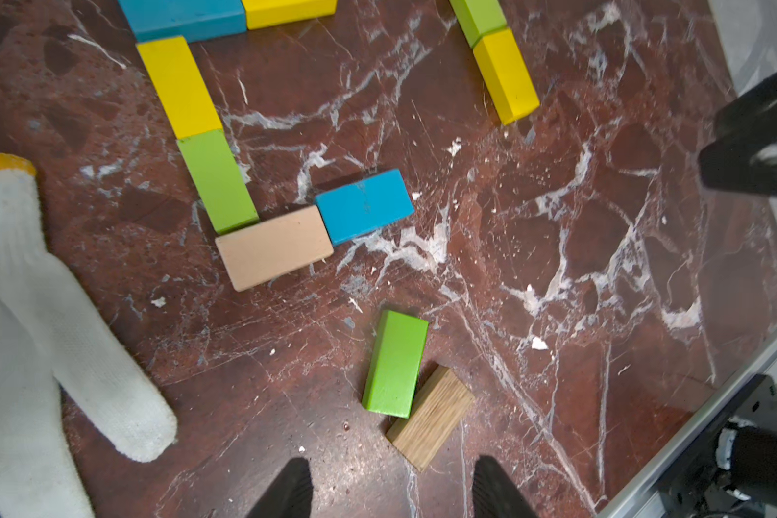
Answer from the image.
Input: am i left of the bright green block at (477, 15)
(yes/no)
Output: yes
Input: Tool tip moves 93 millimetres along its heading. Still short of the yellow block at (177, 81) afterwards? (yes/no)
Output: yes
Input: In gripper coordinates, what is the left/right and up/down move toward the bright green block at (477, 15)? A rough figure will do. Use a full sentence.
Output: In the gripper frame, pointing the fingers straight at the bright green block at (477, 15) calls for a shift of 7 centimetres to the right and 15 centimetres up.
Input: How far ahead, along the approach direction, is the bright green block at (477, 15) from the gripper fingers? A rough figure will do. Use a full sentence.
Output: The axial distance from the jaws to the bright green block at (477, 15) is 25 centimetres.
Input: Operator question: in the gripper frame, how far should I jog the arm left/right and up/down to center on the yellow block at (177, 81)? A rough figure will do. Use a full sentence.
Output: To center the yellow block at (177, 81) on the tool axis, the gripper moves 12 centimetres to the left and 10 centimetres up.
